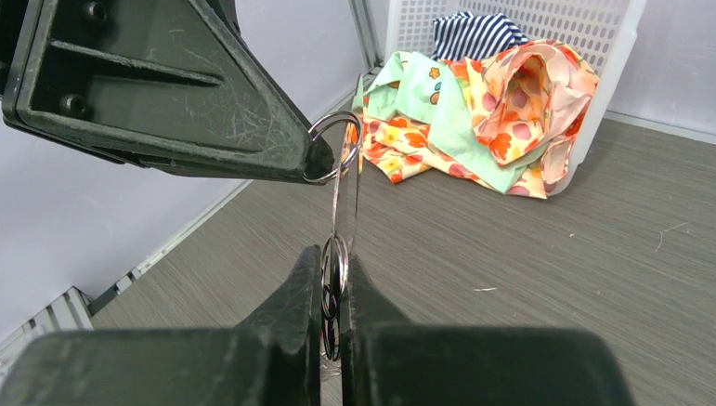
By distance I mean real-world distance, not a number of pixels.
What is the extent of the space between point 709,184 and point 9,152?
0.870 meters

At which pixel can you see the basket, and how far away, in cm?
(603,22), 47.6 cm

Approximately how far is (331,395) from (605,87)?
16.98 inches

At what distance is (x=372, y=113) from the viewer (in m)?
0.632

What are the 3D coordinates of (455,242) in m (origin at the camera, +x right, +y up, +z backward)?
(0.123, -0.050, -0.512)

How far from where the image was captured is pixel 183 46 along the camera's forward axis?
0.121 metres

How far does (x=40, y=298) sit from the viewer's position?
1.991 ft

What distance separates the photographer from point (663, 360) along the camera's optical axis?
0.372 meters

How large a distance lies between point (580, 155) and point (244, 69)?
44.9cm

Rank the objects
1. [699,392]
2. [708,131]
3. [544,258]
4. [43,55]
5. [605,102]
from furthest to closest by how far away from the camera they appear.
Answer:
[708,131], [544,258], [605,102], [699,392], [43,55]

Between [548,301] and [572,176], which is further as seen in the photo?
[572,176]

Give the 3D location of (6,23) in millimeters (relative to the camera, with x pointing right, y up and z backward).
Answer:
(-103, 53, -114)

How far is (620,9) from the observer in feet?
1.495

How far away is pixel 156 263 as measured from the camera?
0.622 m

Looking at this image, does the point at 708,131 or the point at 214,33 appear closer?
the point at 214,33

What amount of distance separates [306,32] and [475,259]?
531 mm

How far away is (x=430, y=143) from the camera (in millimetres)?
585

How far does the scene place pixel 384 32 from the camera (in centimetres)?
83.3
